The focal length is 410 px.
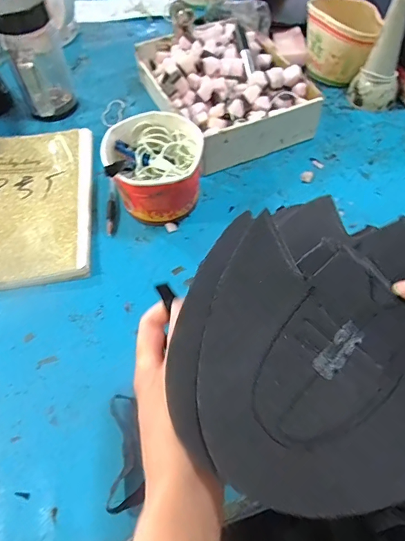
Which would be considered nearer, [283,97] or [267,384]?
[267,384]

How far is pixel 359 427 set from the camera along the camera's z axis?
0.25m

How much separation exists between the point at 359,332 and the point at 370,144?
0.39m

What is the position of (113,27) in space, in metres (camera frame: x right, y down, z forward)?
(-0.171, -0.469, 0.801)

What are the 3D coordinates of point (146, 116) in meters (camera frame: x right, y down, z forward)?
(-0.068, -0.189, 0.510)

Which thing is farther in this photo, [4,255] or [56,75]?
[56,75]

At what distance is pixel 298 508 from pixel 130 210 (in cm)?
38.0

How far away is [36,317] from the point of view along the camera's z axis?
44.8 centimetres

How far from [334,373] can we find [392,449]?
5.3cm

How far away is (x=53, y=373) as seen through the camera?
41.3 cm

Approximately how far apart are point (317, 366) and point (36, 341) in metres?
0.30

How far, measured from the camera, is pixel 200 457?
23.6 cm

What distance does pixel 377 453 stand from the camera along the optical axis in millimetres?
245

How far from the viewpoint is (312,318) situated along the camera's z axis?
0.28 metres

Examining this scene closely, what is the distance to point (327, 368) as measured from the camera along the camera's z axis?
268 millimetres

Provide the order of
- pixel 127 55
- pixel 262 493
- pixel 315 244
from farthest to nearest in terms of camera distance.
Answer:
pixel 127 55
pixel 315 244
pixel 262 493

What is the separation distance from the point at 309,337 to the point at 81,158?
16.71 inches

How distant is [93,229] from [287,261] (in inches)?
11.46

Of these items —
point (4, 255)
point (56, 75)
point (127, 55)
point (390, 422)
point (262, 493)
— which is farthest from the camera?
point (127, 55)

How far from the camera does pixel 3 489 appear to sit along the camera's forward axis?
35.8 centimetres

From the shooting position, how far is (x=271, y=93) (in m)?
0.58

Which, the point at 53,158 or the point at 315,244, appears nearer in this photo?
the point at 315,244

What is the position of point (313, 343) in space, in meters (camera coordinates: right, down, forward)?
(0.074, 0.049, 0.276)
